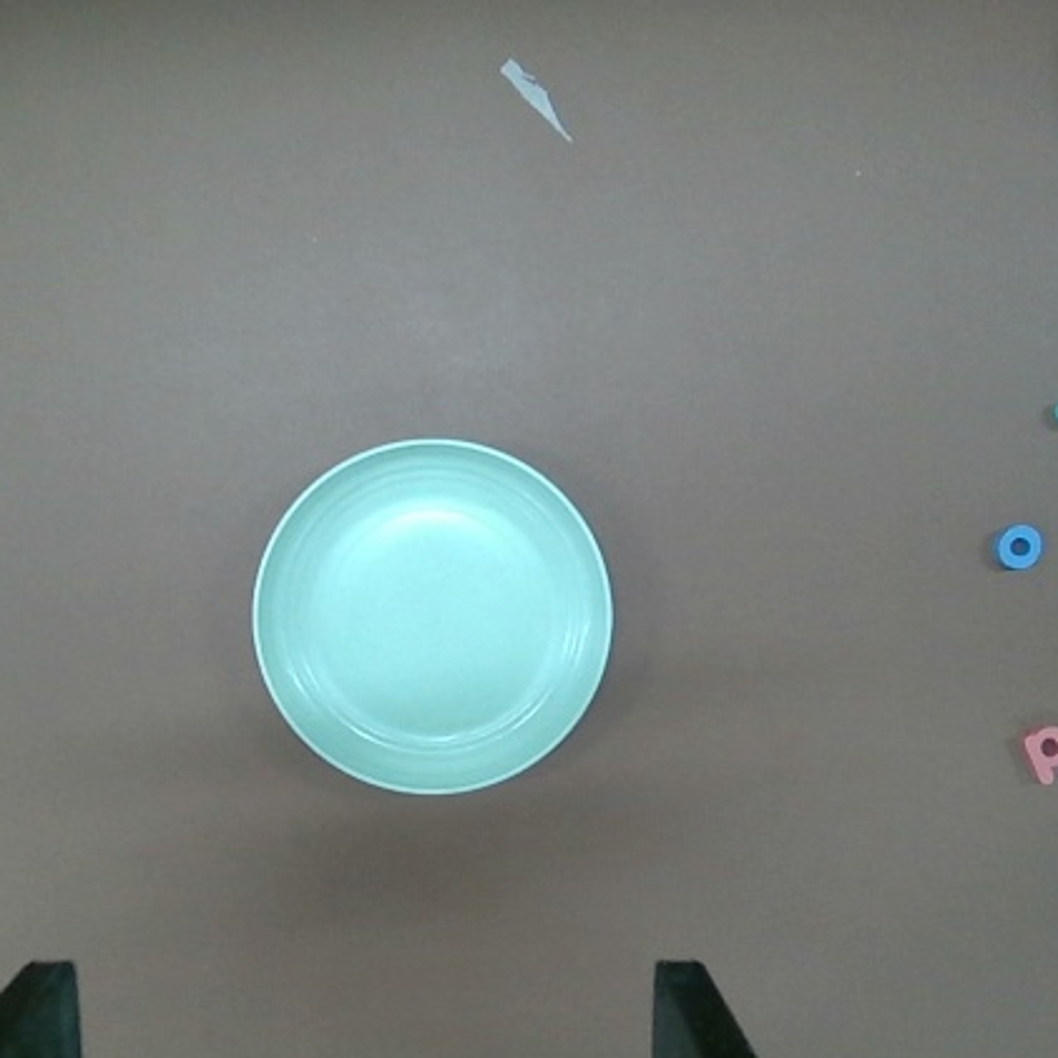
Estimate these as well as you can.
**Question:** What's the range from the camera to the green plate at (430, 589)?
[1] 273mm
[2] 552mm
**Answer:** 2

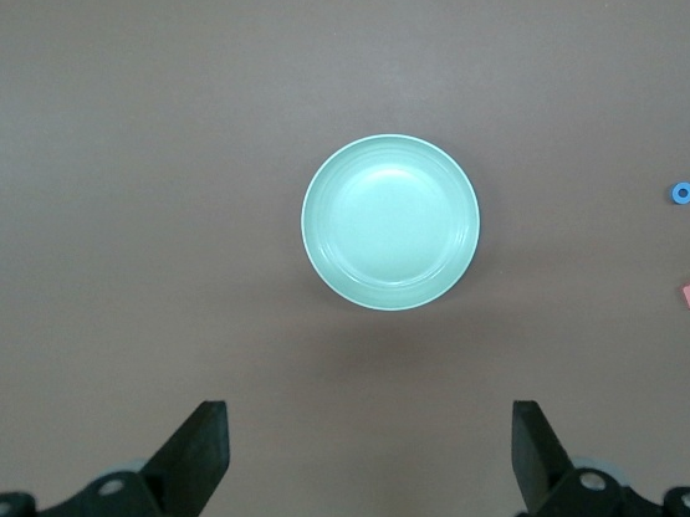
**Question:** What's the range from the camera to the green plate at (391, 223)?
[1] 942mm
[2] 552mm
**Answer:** 2

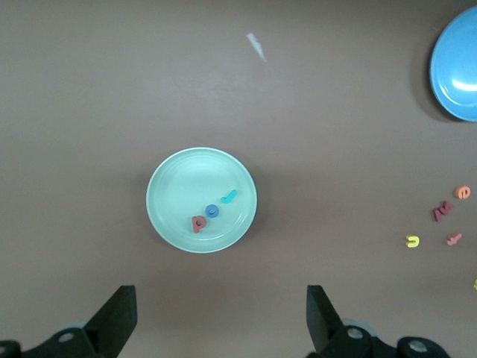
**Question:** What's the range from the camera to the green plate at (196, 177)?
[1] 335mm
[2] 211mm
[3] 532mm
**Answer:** 3

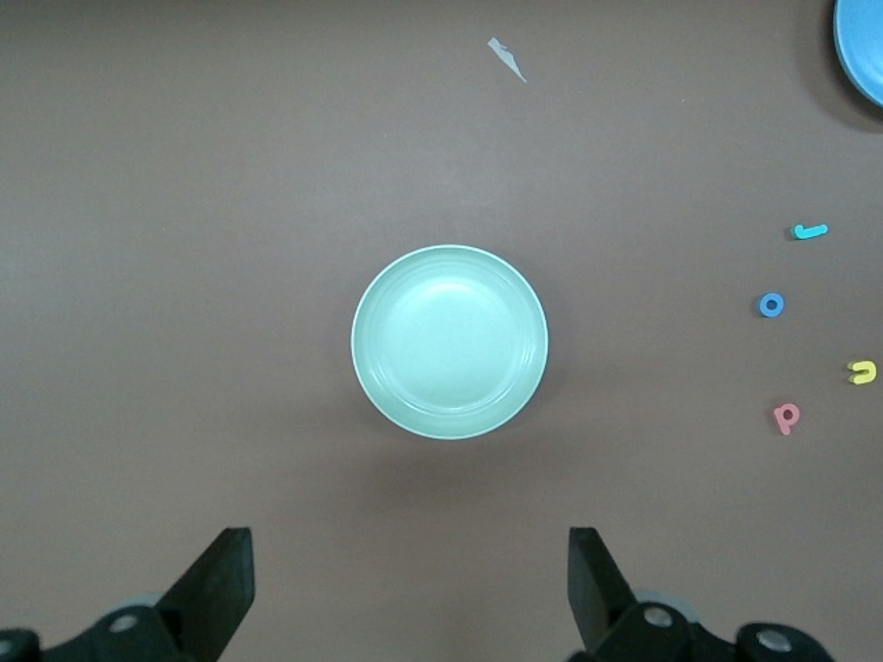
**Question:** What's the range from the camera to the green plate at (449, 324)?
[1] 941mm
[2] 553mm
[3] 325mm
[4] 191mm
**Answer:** 2

